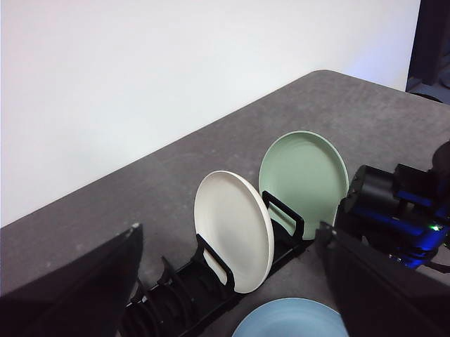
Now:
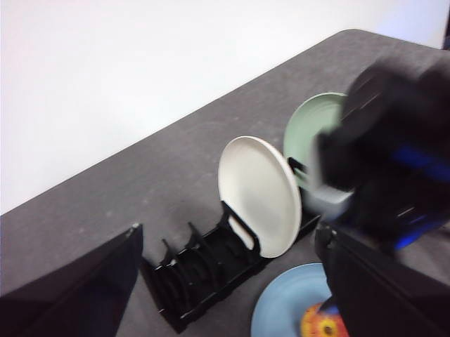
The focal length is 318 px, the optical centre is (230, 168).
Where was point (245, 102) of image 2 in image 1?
[222, 135]
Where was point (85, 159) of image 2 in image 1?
[57, 189]
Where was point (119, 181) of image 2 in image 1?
[91, 212]
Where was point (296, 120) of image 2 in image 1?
[270, 155]
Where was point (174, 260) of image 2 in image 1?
[146, 297]
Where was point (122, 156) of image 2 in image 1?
[97, 187]
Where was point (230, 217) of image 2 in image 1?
[205, 251]
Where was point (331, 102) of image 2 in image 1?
[304, 139]
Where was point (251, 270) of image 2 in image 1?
[224, 306]
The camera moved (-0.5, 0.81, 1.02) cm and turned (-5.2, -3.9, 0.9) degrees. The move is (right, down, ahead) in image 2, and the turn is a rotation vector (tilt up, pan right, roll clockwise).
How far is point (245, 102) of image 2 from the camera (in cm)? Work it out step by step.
Match in image 1: (222, 135)
Lens distortion: small
Without the rotation = (222, 135) rotated by (5.2, 3.9, -0.9) degrees = (243, 105)
Parallax in y = 105 - 102 = 3 px, too small to triangulate
Estimated depth ≈ 90.0 cm
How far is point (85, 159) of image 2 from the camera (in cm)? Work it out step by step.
Match in image 1: (57, 189)
Lens distortion: small
Without the rotation = (57, 189) rotated by (5.2, 3.9, -0.9) degrees = (85, 162)
Parallax in y = 162 - 159 = 3 px, too small to triangulate
Estimated depth ≈ 82.2 cm
